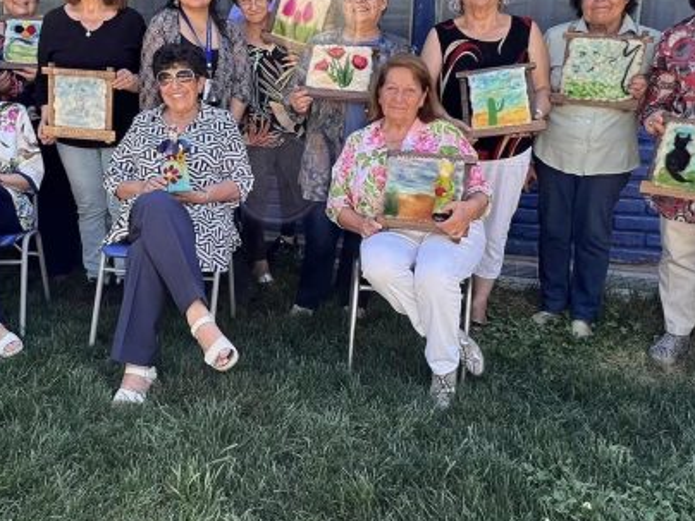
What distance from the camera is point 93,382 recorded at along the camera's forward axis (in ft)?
10.5

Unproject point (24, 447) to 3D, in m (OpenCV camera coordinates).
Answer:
(-1.29, 0.74, 2.69)

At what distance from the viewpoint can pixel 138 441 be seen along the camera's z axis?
279 centimetres

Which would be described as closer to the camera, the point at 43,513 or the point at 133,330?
the point at 43,513

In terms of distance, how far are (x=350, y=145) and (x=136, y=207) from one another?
109 centimetres

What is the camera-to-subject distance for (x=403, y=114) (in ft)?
11.0

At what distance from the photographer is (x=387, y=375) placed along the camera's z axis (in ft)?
11.5

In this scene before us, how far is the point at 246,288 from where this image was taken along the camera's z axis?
455 cm

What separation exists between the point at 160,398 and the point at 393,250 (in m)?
1.28

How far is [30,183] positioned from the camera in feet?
12.0

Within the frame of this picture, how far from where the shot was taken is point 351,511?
2528 millimetres

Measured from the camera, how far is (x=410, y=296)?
3.35 meters

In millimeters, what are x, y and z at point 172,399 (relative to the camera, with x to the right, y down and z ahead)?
(-809, 632, 3154)

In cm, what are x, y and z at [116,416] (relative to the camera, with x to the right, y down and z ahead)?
(-101, 67, 296)

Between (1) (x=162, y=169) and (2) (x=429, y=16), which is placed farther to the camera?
(2) (x=429, y=16)

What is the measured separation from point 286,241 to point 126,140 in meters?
1.85

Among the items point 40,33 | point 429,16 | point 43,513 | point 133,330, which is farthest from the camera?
point 429,16

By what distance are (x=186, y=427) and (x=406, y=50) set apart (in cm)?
216

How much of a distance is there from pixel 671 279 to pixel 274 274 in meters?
2.37

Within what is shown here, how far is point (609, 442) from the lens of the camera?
3.07m

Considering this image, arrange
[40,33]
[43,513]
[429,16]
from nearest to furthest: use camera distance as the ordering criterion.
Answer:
[43,513] < [40,33] < [429,16]

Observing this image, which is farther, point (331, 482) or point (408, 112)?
point (408, 112)

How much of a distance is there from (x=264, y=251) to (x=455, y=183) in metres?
1.76
